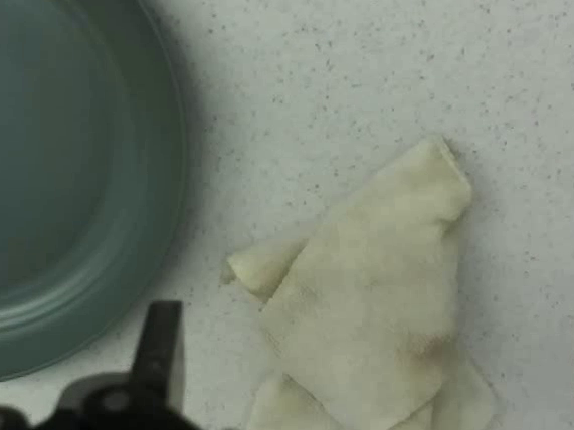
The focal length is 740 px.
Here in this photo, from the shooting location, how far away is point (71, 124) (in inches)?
14.02

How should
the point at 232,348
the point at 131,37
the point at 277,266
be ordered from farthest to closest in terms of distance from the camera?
the point at 232,348 > the point at 277,266 > the point at 131,37

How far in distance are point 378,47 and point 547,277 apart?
0.514 feet

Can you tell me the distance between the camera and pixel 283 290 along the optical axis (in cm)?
36.9

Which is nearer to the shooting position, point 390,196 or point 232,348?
point 390,196

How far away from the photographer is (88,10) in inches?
13.20

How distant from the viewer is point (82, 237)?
374 mm

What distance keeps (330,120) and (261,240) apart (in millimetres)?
71

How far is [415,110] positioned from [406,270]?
0.08 meters

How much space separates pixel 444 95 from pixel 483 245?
84mm

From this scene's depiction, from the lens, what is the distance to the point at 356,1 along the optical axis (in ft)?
1.15

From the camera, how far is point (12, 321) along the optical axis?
38.1 cm

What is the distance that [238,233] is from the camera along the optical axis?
38.4 centimetres

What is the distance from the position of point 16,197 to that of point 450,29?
0.23m

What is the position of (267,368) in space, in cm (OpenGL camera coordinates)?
(-1.1, -8.7, -41.6)

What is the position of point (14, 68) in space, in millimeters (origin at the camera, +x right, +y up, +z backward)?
(-130, 70, -345)

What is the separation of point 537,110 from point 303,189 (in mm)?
121

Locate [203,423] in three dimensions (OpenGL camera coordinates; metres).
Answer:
(-0.049, -0.122, -0.426)

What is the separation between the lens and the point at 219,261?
0.39m

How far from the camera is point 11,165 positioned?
36.0cm

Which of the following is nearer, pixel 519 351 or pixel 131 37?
pixel 131 37

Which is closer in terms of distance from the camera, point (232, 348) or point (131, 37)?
point (131, 37)

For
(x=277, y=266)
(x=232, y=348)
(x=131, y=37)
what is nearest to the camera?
(x=131, y=37)
